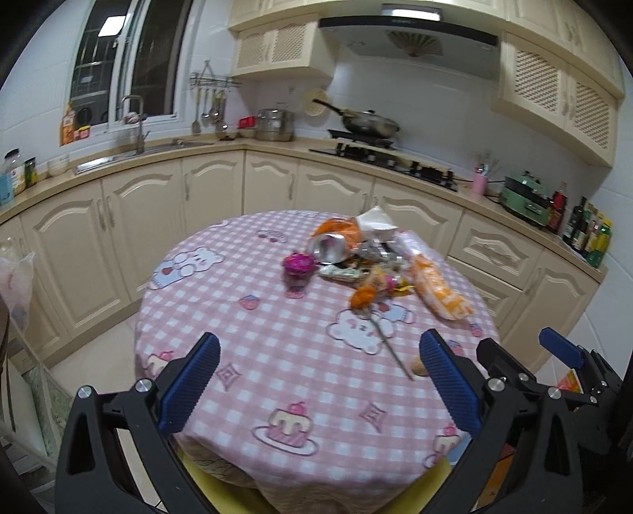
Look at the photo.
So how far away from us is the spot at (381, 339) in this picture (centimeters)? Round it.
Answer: The z-distance from the camera to the spot at (381, 339) is 28 cm.
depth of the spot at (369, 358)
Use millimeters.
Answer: The z-distance from the camera to the spot at (369, 358) is 252 mm.
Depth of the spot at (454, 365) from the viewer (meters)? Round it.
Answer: Measured from the camera, the spot at (454, 365) is 0.08 m away.
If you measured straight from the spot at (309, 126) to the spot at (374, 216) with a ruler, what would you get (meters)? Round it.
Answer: The vector from the spot at (309, 126) to the spot at (374, 216) has a length of 1.48 m.
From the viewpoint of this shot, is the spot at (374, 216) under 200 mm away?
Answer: No.
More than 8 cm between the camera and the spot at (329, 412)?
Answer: Yes.
